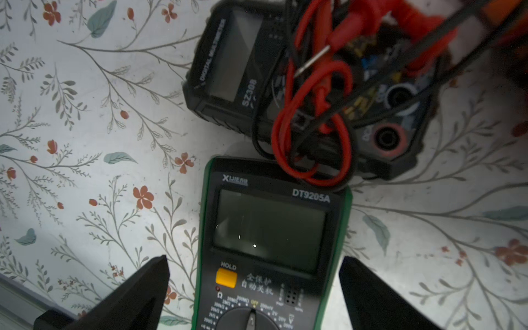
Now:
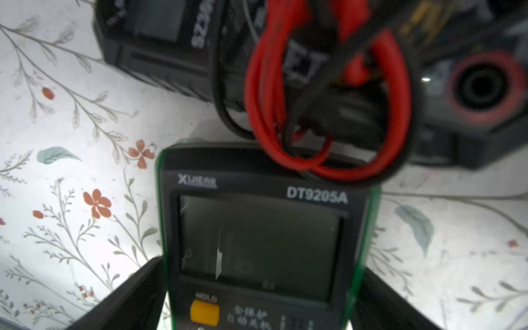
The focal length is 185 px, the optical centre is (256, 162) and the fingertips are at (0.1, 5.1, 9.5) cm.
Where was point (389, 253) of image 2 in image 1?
[359, 252]
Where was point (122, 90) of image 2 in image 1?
[178, 118]
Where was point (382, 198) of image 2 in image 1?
[353, 208]
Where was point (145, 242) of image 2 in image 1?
[174, 231]
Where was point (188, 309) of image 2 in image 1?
[214, 273]
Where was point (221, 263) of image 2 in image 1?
[241, 241]
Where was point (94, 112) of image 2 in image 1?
[155, 130]
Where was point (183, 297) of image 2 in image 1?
[211, 264]
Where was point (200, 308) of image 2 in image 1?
[223, 274]
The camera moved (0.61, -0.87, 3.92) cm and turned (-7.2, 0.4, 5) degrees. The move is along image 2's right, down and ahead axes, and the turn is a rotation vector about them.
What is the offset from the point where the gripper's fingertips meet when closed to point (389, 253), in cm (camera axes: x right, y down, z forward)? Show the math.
Match in image 1: (359, 252)
Lens distortion: small, but non-square pixels can throw off triangulation
Depth: about 9.3 cm
Right of the camera: about 6.7 cm
Down from the camera: about 4.3 cm
From the fingertips = (right, down, depth) - fingertips = (6.7, 4.3, 9.3) - (0.1, 5.1, 9.5) = (6.6, -0.8, -0.2) cm
If I closed now, would that point be between the fingertips? no
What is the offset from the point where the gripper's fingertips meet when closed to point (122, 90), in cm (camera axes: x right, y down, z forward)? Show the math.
Match in image 1: (178, 118)
Lens distortion: small
With the camera's turn undone = (178, 118) rotated by (7.2, -0.4, -5) degrees = (169, 100)
Parallax in x = 169 - 122 = 47 px
Pixels from centre = 169 - 256 = -87 px
Depth = (focal length * move right - pixels from centre * move ahead) / parallax = (185 * 0.61 - (-87) * 3.92) / 47 = (112.85 - (-341.04)) / 47 = 453.89 / 47 = 9.7 cm
Right of the camera: about -7.0 cm
Down from the camera: about -3.5 cm
From the fingertips = (right, down, depth) - fingertips = (-7.0, -3.5, 9.7) - (0.1, 5.1, 9.5) = (-7.1, -8.6, 0.2) cm
If I closed now, would that point be between the fingertips? no
